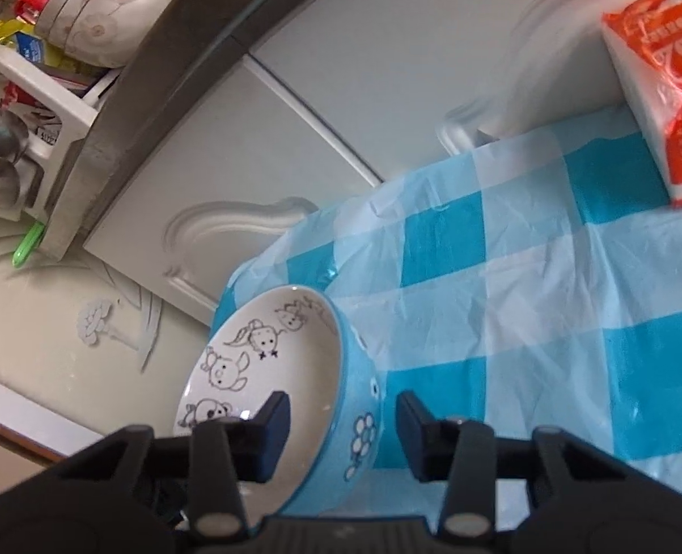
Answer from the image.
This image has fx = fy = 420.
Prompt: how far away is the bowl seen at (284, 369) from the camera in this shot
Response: Looks like 21.6 centimeters.

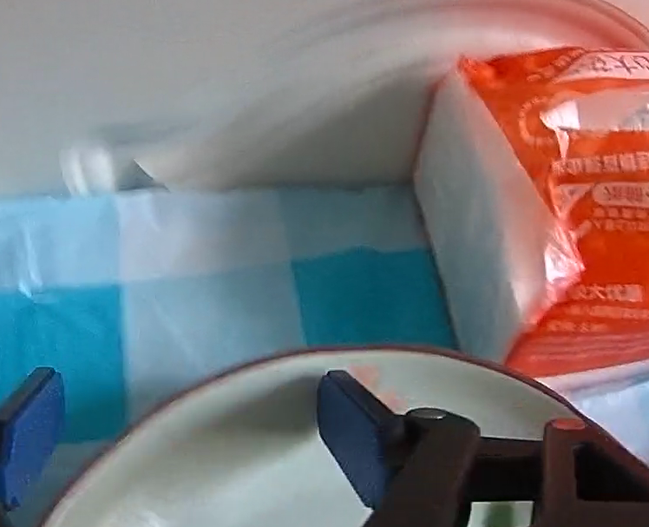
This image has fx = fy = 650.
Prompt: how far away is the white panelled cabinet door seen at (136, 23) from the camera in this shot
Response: Looks like 14.4 centimeters.

